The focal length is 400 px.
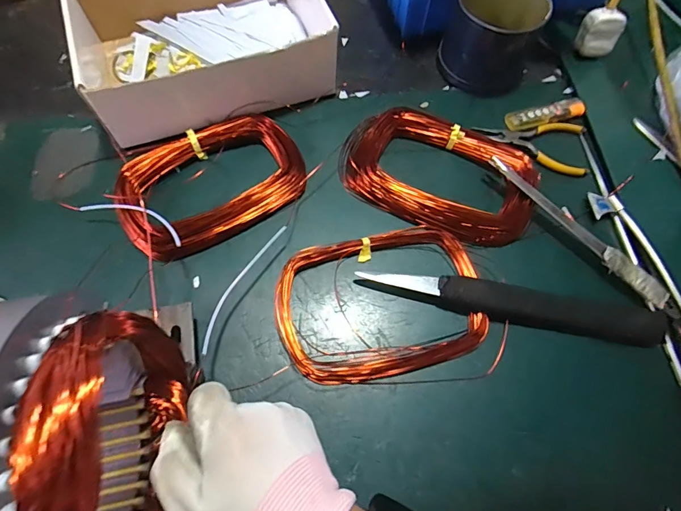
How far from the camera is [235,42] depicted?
0.464 metres

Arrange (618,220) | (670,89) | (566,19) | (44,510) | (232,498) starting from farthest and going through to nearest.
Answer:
(566,19) > (670,89) > (618,220) > (232,498) > (44,510)

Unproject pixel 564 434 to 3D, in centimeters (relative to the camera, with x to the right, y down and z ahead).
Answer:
(18.3, 14.6, 32.9)

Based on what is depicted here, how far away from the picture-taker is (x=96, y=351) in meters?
0.158

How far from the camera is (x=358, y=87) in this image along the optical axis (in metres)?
0.465

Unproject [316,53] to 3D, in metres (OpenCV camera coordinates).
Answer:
(-0.024, -0.199, 0.396)

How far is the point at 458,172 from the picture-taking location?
16.58 inches

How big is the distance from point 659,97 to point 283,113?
425 mm

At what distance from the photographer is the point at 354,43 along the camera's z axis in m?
0.494

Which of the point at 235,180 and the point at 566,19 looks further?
the point at 566,19

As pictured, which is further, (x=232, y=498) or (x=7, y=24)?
(x=7, y=24)

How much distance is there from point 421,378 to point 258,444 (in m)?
0.165

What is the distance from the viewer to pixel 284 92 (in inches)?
16.56

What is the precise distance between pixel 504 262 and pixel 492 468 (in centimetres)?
17.6

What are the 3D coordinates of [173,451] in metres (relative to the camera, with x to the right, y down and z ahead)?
(-0.090, 0.105, 0.216)

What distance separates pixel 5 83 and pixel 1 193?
0.484 feet

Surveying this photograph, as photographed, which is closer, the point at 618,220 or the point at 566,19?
the point at 618,220

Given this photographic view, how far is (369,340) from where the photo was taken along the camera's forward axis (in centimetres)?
34.8

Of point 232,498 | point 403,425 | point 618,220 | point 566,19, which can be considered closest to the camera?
point 232,498

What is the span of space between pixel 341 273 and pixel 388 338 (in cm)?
7.1

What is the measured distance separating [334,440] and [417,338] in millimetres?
108

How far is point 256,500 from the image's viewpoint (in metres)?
0.200

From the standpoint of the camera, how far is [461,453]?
0.319m
